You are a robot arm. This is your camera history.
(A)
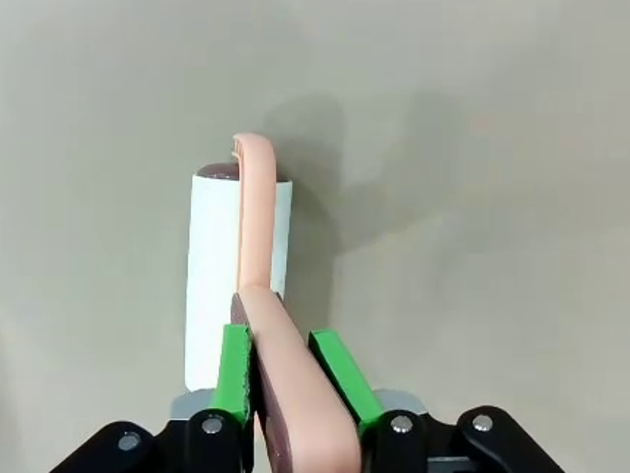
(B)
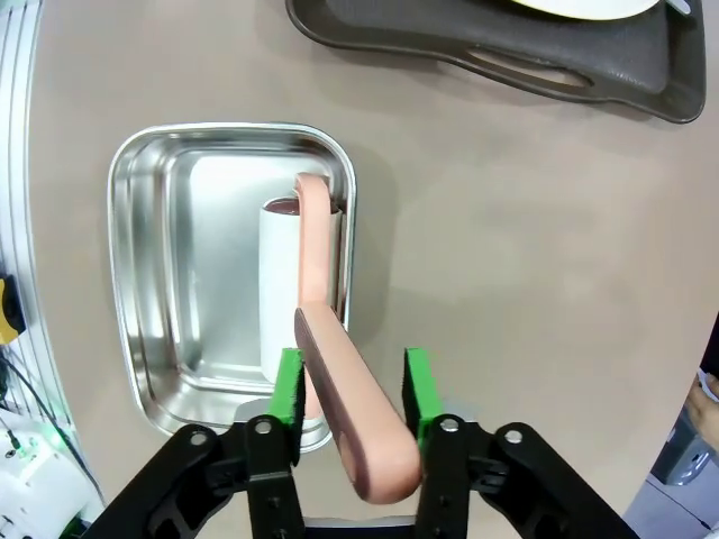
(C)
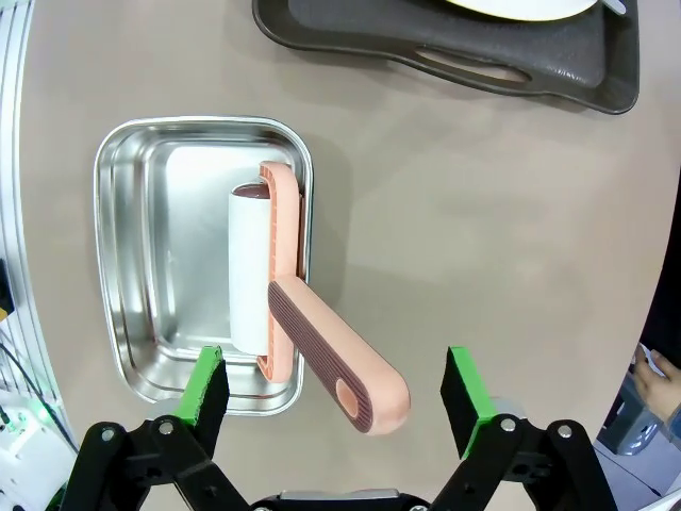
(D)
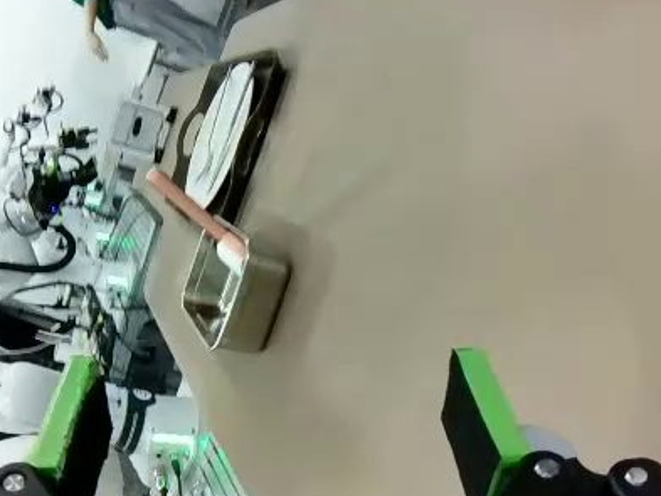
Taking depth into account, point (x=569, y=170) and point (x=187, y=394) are 100.0 cm apart.
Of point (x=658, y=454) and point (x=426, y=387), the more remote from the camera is point (x=426, y=387).
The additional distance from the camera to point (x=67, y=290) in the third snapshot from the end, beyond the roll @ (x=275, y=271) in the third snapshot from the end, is 4.7 cm.
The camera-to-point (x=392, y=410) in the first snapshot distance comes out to 11.1 cm.
